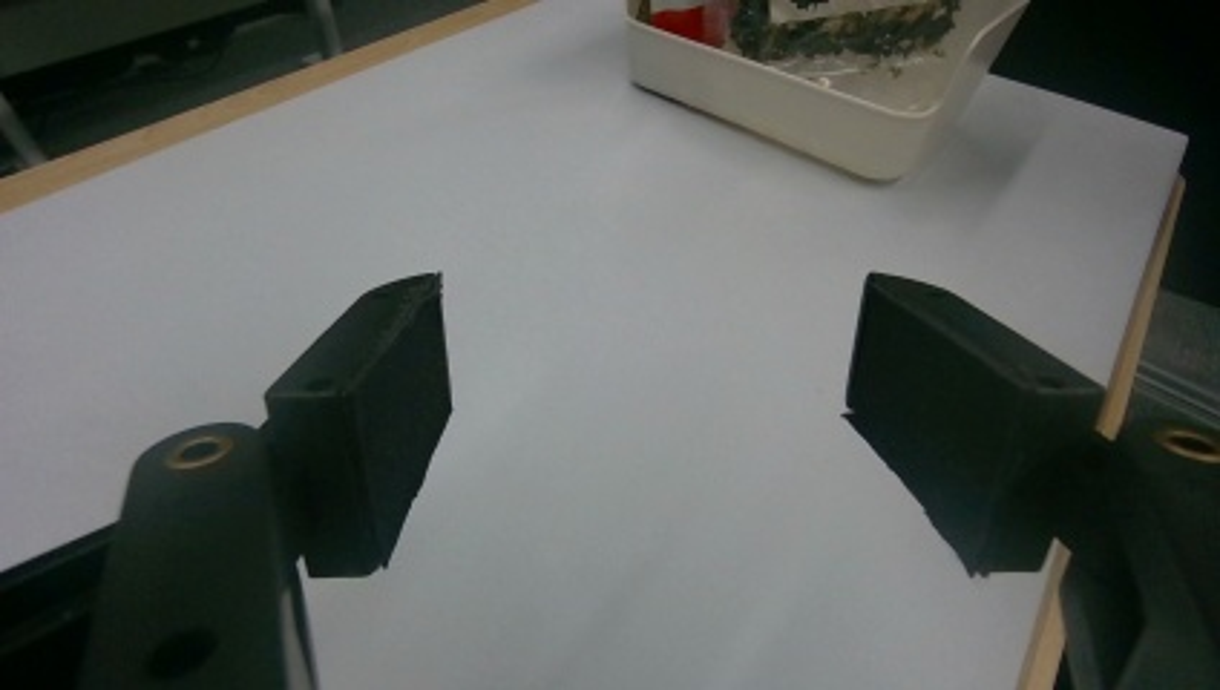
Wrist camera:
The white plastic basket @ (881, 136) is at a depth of 0.366 meters.
